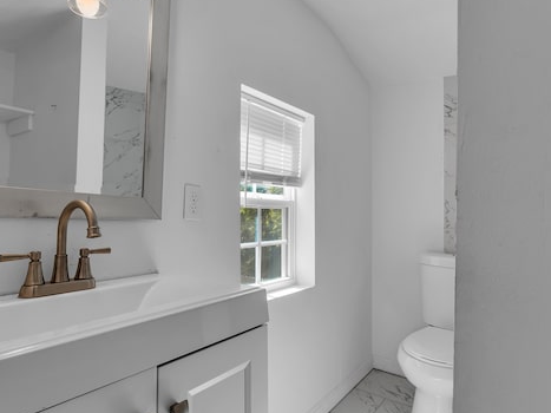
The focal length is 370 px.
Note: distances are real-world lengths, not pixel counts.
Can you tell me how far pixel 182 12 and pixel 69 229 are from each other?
0.76 m

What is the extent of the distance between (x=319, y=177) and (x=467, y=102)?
1.72m

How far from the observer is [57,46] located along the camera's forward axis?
922 millimetres

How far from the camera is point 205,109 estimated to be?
1.27 meters

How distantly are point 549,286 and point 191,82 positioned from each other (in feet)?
3.94

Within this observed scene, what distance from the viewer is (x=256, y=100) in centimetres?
162

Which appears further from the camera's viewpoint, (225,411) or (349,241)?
(349,241)

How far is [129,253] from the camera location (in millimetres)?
1037

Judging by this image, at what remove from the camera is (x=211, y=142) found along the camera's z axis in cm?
129

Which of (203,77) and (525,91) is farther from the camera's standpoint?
(203,77)

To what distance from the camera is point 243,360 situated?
2.64 feet

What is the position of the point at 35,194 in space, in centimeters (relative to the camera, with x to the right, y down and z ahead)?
(-53, -3, 85)

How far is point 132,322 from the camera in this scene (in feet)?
2.01

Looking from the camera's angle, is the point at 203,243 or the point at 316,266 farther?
the point at 316,266

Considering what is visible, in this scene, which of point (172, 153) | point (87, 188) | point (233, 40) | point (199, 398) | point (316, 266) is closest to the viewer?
point (199, 398)

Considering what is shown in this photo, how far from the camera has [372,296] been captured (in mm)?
2536

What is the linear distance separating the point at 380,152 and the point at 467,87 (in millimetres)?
2396

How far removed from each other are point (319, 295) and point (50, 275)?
4.22 ft

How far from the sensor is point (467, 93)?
0.23m

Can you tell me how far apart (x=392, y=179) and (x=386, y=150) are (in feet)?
0.69

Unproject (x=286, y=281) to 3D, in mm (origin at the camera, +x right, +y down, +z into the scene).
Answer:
(56, 373, 1831)

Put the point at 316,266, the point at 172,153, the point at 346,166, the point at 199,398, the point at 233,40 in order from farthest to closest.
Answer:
1. the point at 346,166
2. the point at 316,266
3. the point at 233,40
4. the point at 172,153
5. the point at 199,398

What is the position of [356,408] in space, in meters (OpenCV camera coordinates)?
(0.45, 1.11, 2.00)
